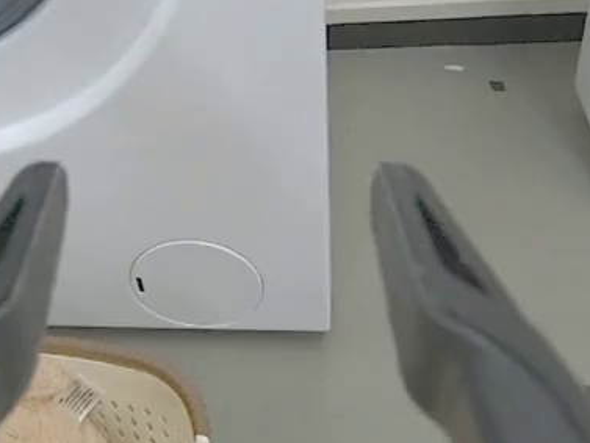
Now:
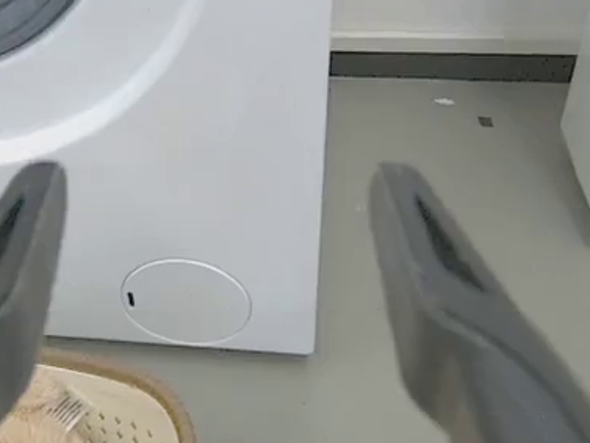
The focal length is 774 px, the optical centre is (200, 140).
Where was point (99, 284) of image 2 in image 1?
[106, 270]
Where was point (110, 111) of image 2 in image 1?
[103, 92]
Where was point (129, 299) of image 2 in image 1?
[137, 284]
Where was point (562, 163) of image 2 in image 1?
[578, 123]
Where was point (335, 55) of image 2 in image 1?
[333, 28]
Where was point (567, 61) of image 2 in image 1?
[576, 19]
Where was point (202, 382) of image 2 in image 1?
[215, 365]
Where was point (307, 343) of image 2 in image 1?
[323, 319]
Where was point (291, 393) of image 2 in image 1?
[309, 372]
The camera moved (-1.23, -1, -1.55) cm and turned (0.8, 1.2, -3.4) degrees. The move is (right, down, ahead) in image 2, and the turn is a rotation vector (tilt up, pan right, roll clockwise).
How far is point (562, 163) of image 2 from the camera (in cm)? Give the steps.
In image 1: (578, 123)
Lens distortion: small
Corrected for the turn = (578, 123) rotated by (-0.8, -1.2, 3.4) degrees = (558, 156)
Parallax in y = 156 - 163 = -7 px, too small to triangulate
Estimated depth ≈ 92.0 cm
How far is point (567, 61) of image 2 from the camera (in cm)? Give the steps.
In image 1: (576, 19)
Lens distortion: small
Corrected for the turn = (576, 19) rotated by (-0.8, -1.2, 3.4) degrees = (562, 53)
Parallax in y = 53 - 61 = -8 px, too small to triangulate
Estimated depth ≈ 102.9 cm
